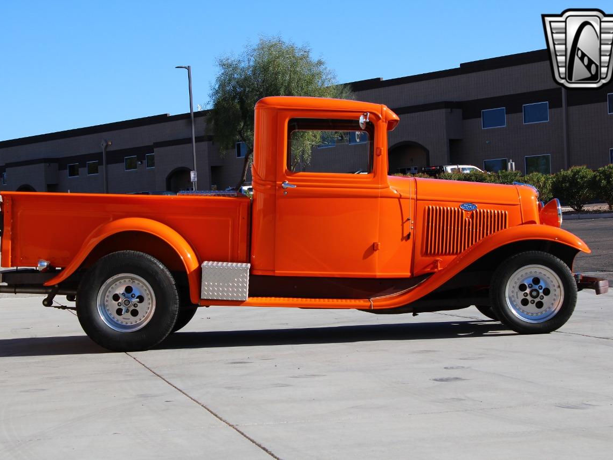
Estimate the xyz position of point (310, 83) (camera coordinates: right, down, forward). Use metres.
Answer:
(0.24, -8.22, 44.60)

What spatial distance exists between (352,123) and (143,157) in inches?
2153

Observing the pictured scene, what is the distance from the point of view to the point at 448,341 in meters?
7.67

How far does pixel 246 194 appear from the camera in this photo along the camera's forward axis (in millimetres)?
7786

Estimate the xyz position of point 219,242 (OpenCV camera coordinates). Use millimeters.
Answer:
(-835, 119, 7639)

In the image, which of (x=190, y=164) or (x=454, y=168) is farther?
(x=190, y=164)

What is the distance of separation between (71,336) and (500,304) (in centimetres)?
470

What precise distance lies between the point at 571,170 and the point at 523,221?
2453 centimetres

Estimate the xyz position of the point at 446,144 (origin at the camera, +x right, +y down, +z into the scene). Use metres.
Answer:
(7.73, -4.73, 43.97)

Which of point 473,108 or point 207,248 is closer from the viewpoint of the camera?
point 207,248

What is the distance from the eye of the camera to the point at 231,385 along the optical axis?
5779 mm

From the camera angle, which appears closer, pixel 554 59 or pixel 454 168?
pixel 554 59

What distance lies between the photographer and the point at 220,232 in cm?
764

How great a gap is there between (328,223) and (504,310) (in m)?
1.90

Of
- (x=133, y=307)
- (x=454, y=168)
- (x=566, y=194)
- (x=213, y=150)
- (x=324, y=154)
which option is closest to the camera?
(x=133, y=307)

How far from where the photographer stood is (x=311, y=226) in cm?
767

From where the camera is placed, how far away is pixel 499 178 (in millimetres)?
33568

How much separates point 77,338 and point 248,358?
103 inches

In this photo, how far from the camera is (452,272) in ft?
25.3

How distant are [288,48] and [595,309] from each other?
37.2m

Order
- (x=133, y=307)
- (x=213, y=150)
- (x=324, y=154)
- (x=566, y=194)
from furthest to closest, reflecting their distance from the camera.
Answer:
(x=213, y=150) → (x=566, y=194) → (x=324, y=154) → (x=133, y=307)

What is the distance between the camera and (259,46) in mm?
44784

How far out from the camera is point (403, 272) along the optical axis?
7871mm
